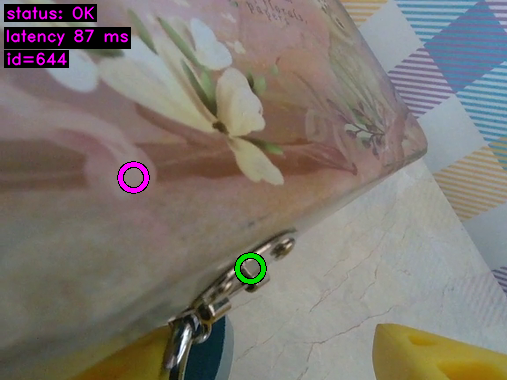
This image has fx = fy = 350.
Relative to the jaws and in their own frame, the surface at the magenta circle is 0.02 meters left, 0.05 meters up and 0.02 meters back.
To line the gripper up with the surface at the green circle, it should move 0.01 meters left and 0.03 meters up.
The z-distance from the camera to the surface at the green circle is 0.07 meters.
